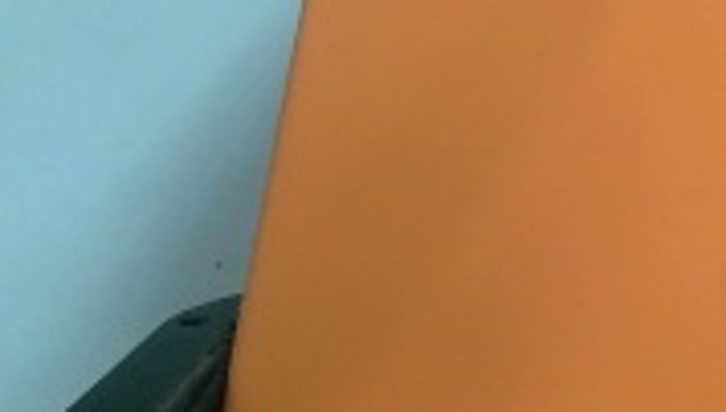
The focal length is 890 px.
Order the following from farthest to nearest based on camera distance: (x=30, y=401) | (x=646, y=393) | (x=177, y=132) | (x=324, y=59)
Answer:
(x=177, y=132)
(x=30, y=401)
(x=324, y=59)
(x=646, y=393)

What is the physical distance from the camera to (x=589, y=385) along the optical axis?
0.071 meters

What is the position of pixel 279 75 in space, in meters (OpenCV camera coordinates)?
(-0.017, -0.028, 0.200)

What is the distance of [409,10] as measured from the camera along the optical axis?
9.1 centimetres

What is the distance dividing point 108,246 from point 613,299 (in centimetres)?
13.1

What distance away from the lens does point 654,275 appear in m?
0.074

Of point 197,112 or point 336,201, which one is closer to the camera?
point 336,201

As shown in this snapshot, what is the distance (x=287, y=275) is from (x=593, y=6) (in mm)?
40

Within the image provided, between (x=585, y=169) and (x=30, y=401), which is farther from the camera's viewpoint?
(x=30, y=401)

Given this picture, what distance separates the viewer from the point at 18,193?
0.193 m

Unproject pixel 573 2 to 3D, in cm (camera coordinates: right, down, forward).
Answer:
(2.1, -2.1, 8.9)

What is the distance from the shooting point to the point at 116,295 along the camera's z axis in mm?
180

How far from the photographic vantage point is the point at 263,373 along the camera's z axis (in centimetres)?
7.7

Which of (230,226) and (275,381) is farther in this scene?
(230,226)

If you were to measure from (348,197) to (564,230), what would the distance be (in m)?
0.020

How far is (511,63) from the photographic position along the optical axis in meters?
0.087

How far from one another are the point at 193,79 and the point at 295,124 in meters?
0.119

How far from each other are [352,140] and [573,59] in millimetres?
23

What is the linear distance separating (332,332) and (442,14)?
0.112 feet

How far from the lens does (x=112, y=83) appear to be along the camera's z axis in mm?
203

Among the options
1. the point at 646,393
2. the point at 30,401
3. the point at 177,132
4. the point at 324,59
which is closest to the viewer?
the point at 646,393

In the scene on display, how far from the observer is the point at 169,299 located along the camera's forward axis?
178 mm

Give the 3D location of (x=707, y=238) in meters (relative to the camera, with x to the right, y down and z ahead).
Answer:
(0.031, 0.003, 0.075)
